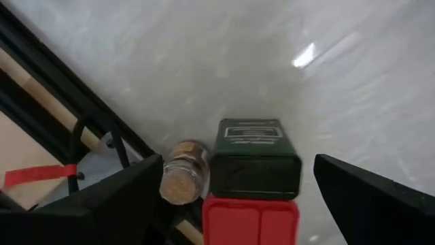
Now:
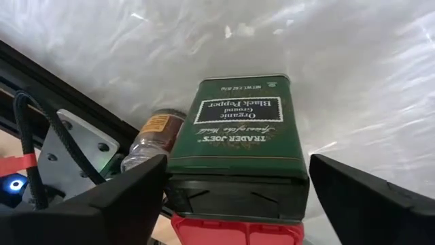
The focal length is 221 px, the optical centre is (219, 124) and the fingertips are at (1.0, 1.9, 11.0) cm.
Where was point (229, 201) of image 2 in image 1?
[253, 176]
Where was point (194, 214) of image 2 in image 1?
[227, 191]
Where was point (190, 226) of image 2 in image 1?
[219, 207]
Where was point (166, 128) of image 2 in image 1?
[193, 149]
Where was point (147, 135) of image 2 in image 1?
[180, 153]
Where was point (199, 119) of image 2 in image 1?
[228, 135]
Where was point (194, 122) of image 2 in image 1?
[225, 136]
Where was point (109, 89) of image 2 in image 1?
[148, 122]
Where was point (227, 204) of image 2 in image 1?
[251, 179]
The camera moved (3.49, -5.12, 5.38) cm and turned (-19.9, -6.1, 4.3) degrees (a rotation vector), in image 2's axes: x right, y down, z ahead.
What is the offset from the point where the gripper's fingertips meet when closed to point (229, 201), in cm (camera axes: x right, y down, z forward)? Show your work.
In image 1: (253, 176)
Lens distortion: small
Corrected for the turn = (253, 176) rotated by (19.9, 6.1, -4.3) degrees = (278, 95)
Disparity in y = 95 - 201 = -106 px
Pixels from centre = 95 - 124 = -29 px
Depth = (focal length * move down - pixels from centre * move ahead) / disparity = (221 * (-5.12) - (-29) * 5.38) / (-106) = (-1131.52 - (-156.02)) / (-106) = -975.5 / (-106) = 9.2 cm
Right of the camera = (x - centre x) * depth / focal length = (229 - 219) * 9.2 / 221 = 0.4 cm
Down from the camera = (y - centre y) * depth / focal length = (201 - 124) * 9.2 / 221 = 3.2 cm
From the fingertips = (right, down, depth) - fingertips = (0.4, 3.2, 9.2) - (1.0, 1.9, 11.0) = (-0.6, 1.3, -1.8) cm
Would closing now pinch that exact spot? yes
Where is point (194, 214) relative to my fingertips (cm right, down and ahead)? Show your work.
In image 1: (227, 191)
Lens distortion: small
Corrected for the turn = (227, 191) rotated by (19.9, 6.1, -4.3) degrees = (252, 111)
Disparity in y = 111 - 214 = -103 px
Pixels from centre = 111 - 124 = -13 px
Depth = (focal length * move down - pixels from centre * move ahead) / disparity = (221 * (-5.12) - (-13) * 5.38) / (-103) = (-1131.52 - (-69.94)) / (-103) = -1061.58 / (-103) = 10.3 cm
Right of the camera = (x - centre x) * depth / focal length = (194 - 219) * 10.3 / 221 = -1.2 cm
Down from the camera = (y - centre y) * depth / focal length = (214 - 124) * 10.3 / 221 = 4.2 cm
From the fingertips = (right, down, depth) - fingertips = (-1.2, 4.2, 10.3) - (1.0, 1.9, 11.0) = (-2.2, 2.3, -0.7) cm
Would closing now pinch that exact spot? no
